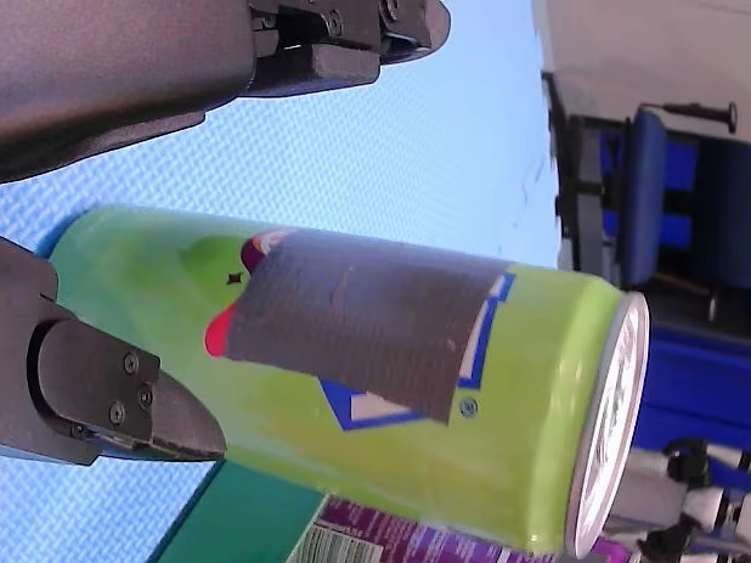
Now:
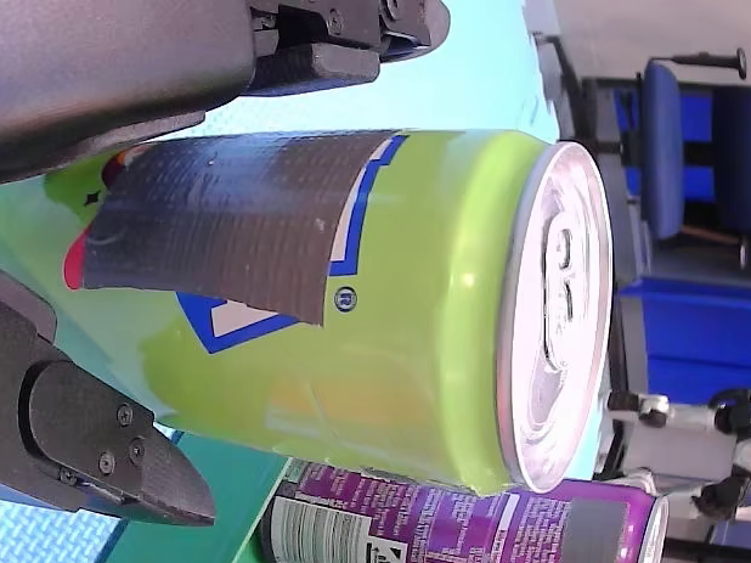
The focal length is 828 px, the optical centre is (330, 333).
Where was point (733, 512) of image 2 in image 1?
[677, 560]
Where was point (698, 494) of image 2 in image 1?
[643, 538]
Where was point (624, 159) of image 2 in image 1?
[603, 202]
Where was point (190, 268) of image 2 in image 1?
[334, 361]
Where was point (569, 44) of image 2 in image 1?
[561, 81]
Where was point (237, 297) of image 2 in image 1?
[376, 392]
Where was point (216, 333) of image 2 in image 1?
[353, 416]
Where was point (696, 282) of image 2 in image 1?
[661, 328]
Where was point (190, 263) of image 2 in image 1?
[334, 357]
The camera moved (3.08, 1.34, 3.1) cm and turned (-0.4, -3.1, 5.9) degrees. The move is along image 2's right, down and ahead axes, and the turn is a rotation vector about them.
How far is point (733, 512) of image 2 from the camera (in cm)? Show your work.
Match in image 1: (677, 560)
Lens distortion: too large to triangulate
Estimated depth ~ 194.5 cm
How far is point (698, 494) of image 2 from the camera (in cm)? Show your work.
Match in image 1: (643, 538)
Lens distortion: too large to triangulate
Estimated depth ~ 204.0 cm
